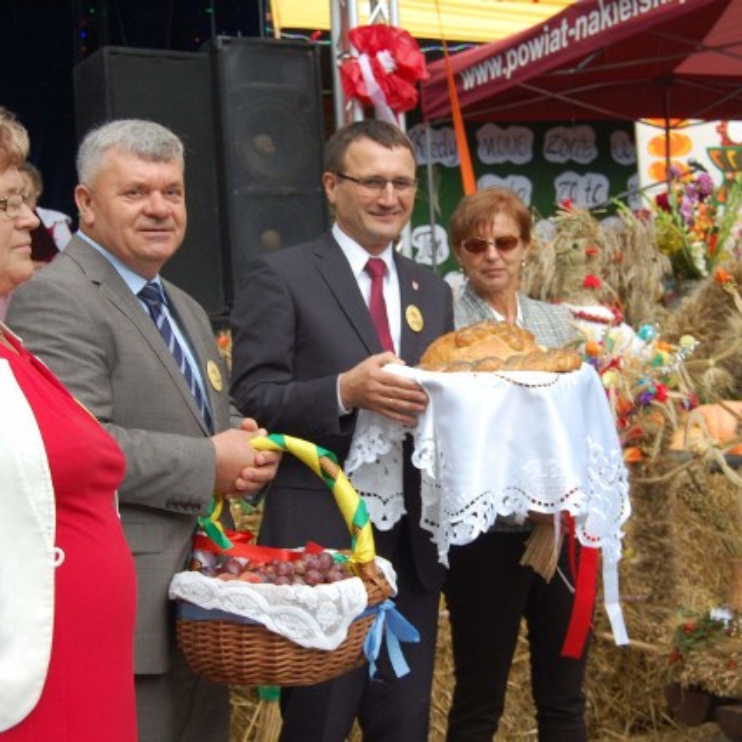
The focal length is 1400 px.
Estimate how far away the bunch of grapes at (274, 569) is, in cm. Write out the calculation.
Edge pixels: (196, 570), (349, 565)
Real size ≈ 28.9 cm
Apparent size = sqrt((349 - 196)^2 + (570 - 565)^2) = 153 px
Distance from the camera = focal length * real size / apparent size = 1400 * 28.9 / 153 = 264.4 cm
